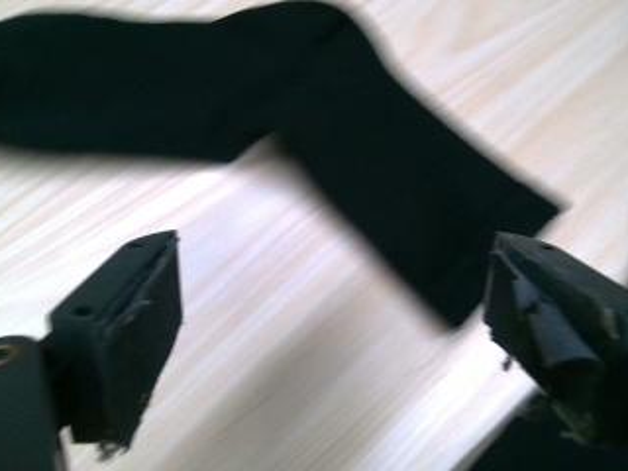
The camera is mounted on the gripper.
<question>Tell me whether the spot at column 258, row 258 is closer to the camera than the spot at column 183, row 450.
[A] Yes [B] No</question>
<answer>B</answer>
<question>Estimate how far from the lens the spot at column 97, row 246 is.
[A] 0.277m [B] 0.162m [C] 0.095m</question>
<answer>B</answer>
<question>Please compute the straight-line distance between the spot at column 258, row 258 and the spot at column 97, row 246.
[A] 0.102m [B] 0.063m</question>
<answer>B</answer>
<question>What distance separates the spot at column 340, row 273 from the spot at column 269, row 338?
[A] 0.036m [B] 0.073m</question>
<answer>A</answer>
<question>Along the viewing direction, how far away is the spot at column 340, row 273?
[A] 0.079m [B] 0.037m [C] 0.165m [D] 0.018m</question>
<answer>C</answer>
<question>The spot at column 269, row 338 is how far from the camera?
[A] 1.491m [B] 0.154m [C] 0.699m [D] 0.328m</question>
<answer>B</answer>
